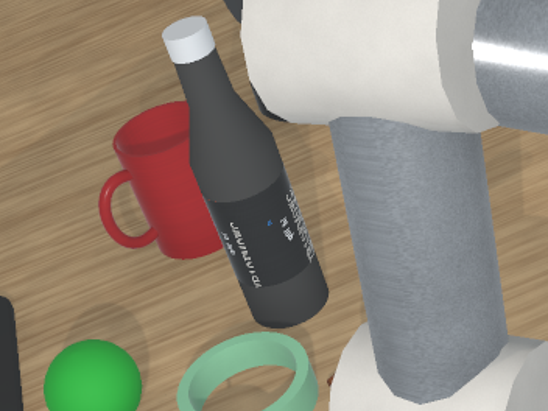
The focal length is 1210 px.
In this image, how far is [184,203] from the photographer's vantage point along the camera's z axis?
3.119 feet

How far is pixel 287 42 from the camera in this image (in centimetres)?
48.5

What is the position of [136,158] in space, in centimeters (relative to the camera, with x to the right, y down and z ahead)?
(-10.6, -3.6, 93.2)

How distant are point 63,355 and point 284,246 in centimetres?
16.8

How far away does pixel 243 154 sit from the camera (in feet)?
2.611

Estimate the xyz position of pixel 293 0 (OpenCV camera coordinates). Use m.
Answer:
(0.008, -0.081, 0.482)

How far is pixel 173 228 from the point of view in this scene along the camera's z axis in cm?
96.6

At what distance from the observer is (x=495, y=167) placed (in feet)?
3.134

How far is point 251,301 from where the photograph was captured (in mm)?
869

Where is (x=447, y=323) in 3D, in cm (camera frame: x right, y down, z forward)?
(7.6, 5.2, 52.6)

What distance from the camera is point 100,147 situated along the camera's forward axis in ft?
3.908

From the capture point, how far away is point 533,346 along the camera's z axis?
21.62 inches

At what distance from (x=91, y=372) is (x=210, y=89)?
20.3 cm

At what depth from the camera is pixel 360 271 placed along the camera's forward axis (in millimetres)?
541
